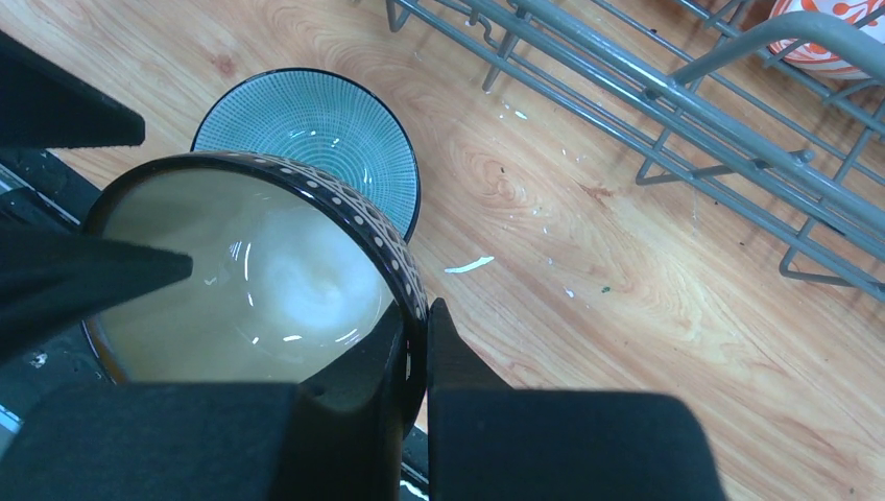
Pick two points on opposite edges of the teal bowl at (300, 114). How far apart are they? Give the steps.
Actual size ≈ 9.8 cm
Edges: (223, 95), (417, 176)
Size in pixels = √((417 - 223)² + (176 - 95)²) = 210 px
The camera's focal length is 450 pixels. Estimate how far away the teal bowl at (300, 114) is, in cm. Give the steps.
Depth = focal length × actual size / size in pixels = 450 × 9.8 / 210 = 21.0 cm
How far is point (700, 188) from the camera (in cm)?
21.3
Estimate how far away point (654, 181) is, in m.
0.30
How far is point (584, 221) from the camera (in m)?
0.31
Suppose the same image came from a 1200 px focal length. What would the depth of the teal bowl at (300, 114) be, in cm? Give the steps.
Depth = focal length × actual size / size in pixels = 1200 × 9.8 / 210 = 56.0 cm
